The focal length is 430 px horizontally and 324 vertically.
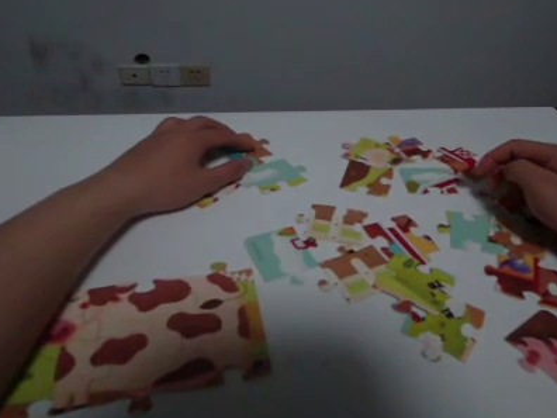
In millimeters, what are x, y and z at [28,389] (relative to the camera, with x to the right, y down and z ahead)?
(-142, 133, 287)

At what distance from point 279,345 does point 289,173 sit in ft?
0.66

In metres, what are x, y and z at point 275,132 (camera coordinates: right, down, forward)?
(-0.001, -0.116, 0.477)

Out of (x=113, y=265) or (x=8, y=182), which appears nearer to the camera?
(x=113, y=265)

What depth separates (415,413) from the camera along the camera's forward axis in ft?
0.93

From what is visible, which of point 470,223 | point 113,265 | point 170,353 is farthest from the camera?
point 470,223

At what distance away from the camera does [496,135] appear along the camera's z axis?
493 millimetres

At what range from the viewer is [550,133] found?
19.72 inches

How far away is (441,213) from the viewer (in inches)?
15.59

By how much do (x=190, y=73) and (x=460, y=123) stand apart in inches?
38.13

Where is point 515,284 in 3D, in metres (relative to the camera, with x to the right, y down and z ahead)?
(0.187, 0.076, 0.345)

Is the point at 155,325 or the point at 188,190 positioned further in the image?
the point at 188,190

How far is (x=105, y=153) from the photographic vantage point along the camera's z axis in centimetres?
44.8

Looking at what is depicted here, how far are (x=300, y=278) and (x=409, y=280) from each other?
84 mm

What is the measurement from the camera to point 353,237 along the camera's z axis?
37.3cm

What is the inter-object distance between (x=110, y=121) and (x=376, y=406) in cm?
43.1

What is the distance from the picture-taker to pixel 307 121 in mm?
501

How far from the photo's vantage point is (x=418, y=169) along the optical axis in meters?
0.44

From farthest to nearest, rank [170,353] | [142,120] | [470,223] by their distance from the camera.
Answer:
[142,120], [470,223], [170,353]

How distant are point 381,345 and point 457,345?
0.05 metres

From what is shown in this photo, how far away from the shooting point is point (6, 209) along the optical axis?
1.275 feet

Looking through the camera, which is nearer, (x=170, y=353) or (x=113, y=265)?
(x=170, y=353)

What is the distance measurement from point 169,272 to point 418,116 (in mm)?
386
